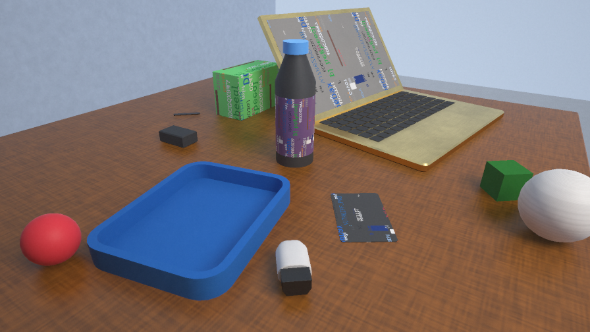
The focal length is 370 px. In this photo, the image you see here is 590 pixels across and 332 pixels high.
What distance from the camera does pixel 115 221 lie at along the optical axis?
330mm

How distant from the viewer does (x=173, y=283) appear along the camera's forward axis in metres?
0.275

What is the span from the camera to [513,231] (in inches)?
14.00

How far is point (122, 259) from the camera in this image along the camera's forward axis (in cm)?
28.5

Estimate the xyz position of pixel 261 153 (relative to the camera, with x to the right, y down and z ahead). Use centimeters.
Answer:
(-4.6, -1.8, 51.0)

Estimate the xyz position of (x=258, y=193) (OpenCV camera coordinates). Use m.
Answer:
(-0.041, 0.031, 0.407)

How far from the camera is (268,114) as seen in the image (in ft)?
2.145

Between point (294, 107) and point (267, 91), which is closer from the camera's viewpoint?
point (294, 107)

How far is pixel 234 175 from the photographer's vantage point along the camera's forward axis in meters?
0.422

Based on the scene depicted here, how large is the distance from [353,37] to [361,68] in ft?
0.206

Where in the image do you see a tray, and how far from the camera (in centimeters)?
(192, 229), 34.9 centimeters

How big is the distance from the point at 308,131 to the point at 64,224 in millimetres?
274

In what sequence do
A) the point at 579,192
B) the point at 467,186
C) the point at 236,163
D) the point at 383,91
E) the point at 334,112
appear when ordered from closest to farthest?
the point at 579,192 → the point at 467,186 → the point at 236,163 → the point at 334,112 → the point at 383,91

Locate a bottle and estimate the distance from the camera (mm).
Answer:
(295, 106), 434 mm

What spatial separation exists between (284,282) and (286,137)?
0.725 ft

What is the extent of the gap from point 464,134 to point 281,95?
294 millimetres

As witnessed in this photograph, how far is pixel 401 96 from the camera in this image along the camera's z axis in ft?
2.372

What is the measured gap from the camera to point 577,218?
12.01 inches

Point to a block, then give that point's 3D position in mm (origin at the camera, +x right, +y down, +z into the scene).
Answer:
(504, 179), at (225, 14, 391)

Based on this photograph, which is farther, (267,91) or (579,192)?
(267,91)
